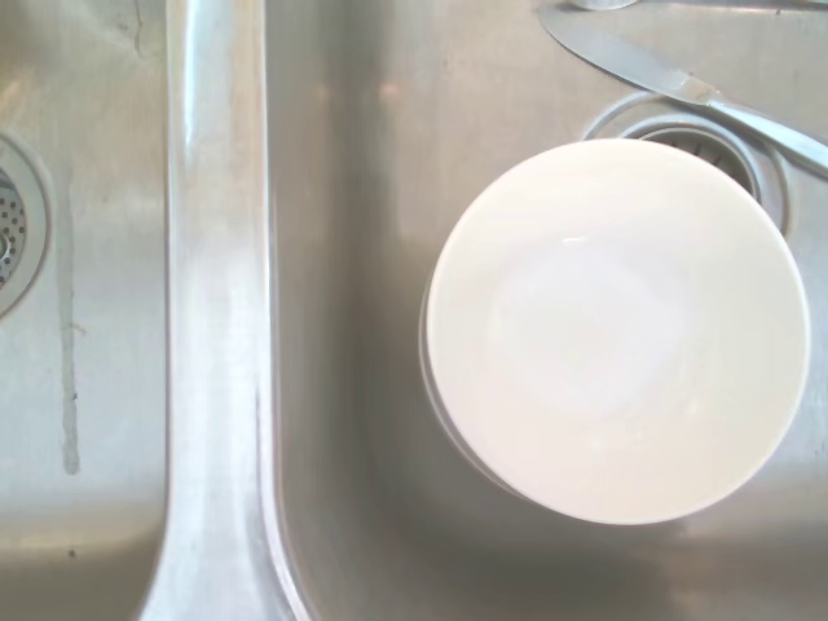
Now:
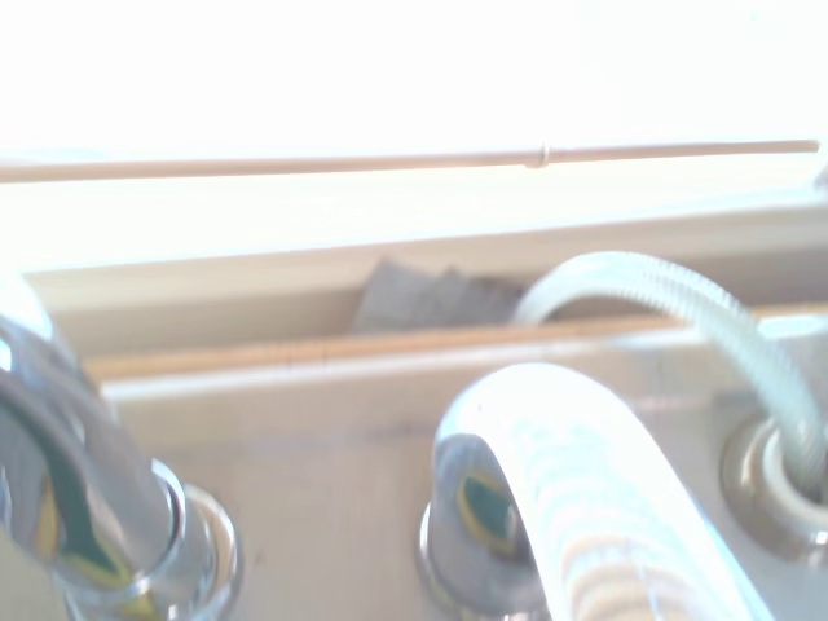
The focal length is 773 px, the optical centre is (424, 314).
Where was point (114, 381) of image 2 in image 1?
out of view
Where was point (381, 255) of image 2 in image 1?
out of view
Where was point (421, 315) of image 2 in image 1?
out of view
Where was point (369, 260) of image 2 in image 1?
out of view
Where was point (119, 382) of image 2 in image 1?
out of view
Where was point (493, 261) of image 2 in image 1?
out of view
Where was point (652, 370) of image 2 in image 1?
out of view
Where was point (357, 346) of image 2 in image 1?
out of view
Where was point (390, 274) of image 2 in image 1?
out of view
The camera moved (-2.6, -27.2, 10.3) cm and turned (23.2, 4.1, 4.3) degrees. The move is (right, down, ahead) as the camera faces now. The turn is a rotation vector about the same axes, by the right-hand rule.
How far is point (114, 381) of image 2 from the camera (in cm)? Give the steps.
In image 1: out of view, so can't triangulate
Depth by eye: about 43.8 cm
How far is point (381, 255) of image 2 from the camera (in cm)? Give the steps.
In image 1: out of view, so can't triangulate
Depth by eye: about 49.8 cm
